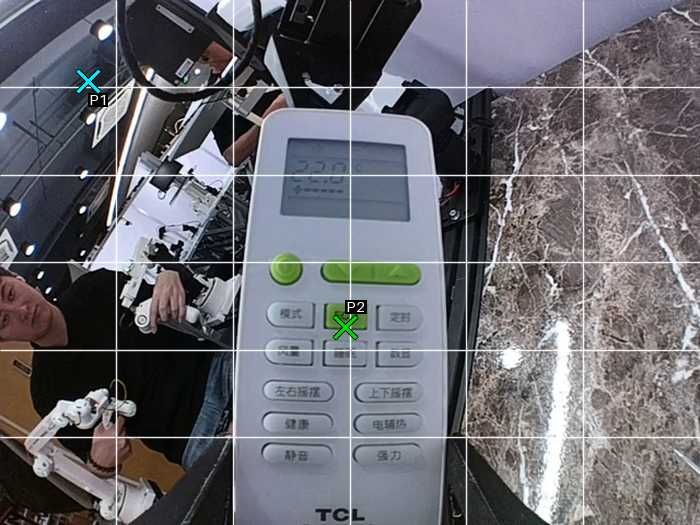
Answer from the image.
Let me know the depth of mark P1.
3.588 metres.

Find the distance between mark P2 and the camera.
0.094 metres.

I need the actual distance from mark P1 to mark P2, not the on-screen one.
5.241 metres.

